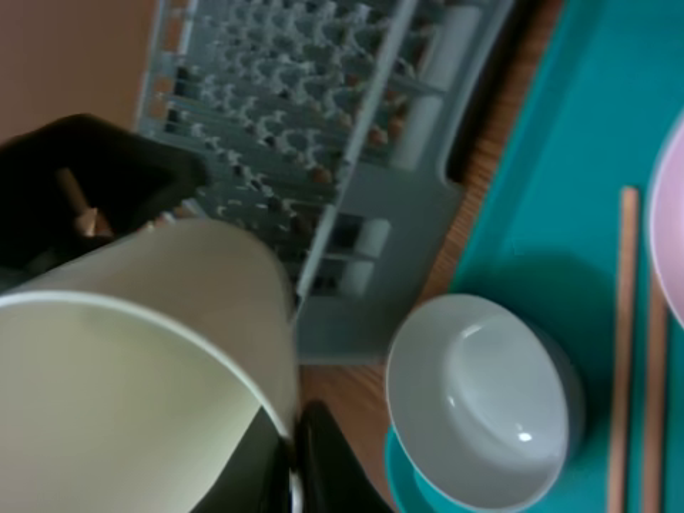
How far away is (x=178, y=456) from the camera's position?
0.375ft

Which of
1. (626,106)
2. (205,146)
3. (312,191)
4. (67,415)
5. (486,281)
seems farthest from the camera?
(205,146)

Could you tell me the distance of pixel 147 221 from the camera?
22.4cm

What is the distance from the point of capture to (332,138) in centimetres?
43.4

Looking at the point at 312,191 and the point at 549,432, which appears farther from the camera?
the point at 312,191

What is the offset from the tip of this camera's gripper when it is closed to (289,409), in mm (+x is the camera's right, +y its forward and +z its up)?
(1, -14, 8)

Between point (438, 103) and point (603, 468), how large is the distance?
22.6 cm

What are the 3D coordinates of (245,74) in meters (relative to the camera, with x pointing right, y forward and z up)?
(-0.118, 0.553, 0.222)

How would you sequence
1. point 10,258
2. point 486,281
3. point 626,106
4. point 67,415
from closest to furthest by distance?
point 67,415, point 10,258, point 626,106, point 486,281

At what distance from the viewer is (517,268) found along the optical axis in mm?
307

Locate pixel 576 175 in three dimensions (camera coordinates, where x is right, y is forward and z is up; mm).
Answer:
(135, 284, 47)

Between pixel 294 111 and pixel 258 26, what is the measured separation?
147 millimetres

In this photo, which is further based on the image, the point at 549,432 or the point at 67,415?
the point at 549,432

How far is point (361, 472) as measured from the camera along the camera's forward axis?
65 mm

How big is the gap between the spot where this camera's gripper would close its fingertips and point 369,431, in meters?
0.33

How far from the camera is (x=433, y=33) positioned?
0.915 feet

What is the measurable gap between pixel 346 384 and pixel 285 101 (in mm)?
296

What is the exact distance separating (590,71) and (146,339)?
0.28 m

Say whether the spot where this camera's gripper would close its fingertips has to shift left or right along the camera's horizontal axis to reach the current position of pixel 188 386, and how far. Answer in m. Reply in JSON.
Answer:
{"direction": "left", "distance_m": 0.032}

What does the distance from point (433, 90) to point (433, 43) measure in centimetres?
2.7

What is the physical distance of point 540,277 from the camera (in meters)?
0.30

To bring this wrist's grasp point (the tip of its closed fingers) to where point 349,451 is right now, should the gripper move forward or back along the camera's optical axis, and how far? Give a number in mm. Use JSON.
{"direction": "back", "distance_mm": 23}

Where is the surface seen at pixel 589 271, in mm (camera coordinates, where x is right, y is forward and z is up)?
(138, 275, -8)

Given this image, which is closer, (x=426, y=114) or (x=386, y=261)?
(x=426, y=114)

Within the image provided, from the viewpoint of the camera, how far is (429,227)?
340 millimetres

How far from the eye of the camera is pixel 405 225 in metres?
0.33

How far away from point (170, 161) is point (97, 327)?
0.11m
